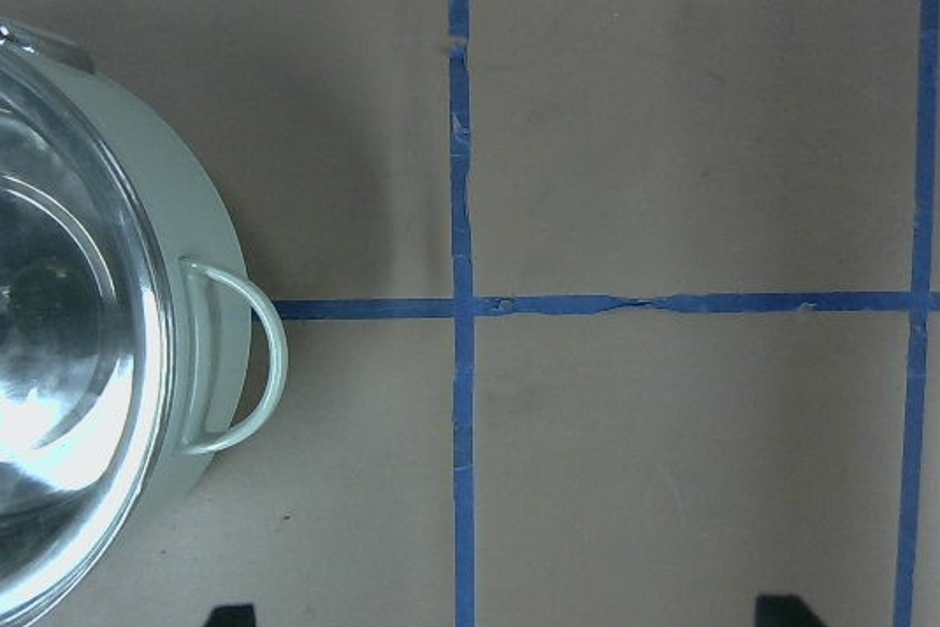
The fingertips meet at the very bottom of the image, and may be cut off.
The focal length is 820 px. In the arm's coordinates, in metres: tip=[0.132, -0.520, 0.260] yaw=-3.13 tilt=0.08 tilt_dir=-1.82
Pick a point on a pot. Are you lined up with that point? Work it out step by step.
Pot: pixel (199, 253)
Where the gripper would land: (454, 418)
Gap right in the picture ≈ -0.100 m
Gap up in the picture ≈ 0.080 m
Picture right, in the arm's axes = (cos(yaw), sin(yaw)) = (cos(-3.13), sin(-3.13)) = (-1.000, -0.012)
Picture up, in the arm's axes = (-sin(yaw), cos(yaw)) = (0.012, -1.000)
Move = gap right · picture right + gap up · picture up = -0.100 · (-1.000, -0.012) + 0.080 · (0.012, -1.000) = (0.101, -0.079) m
Goal = tip + move = (0.132, -0.520) + (0.101, -0.079) = (0.233, -0.599) m
Distance to move = √(0.101² + (-0.079)²) = 0.128 m
Lined up (within 0.02 m)? 0.128 ≥ 0.02, so no
